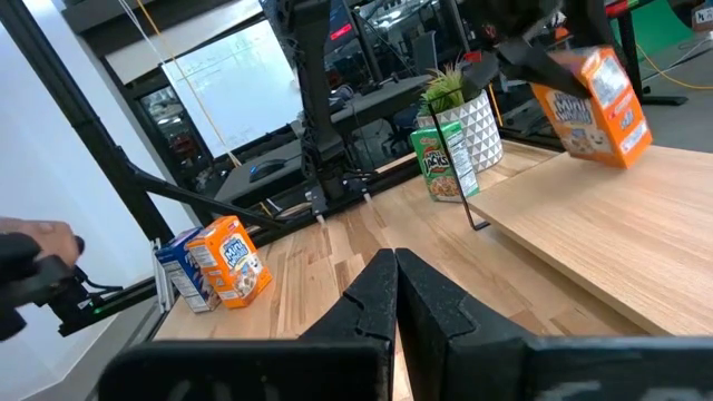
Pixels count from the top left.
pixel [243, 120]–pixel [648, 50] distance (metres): 3.7
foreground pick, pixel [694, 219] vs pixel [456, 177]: pixel [694, 219]
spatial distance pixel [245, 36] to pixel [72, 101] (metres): 2.4
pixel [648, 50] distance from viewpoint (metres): 3.3
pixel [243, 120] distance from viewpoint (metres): 2.8
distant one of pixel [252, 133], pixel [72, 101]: pixel [252, 133]
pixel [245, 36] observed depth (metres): 2.7
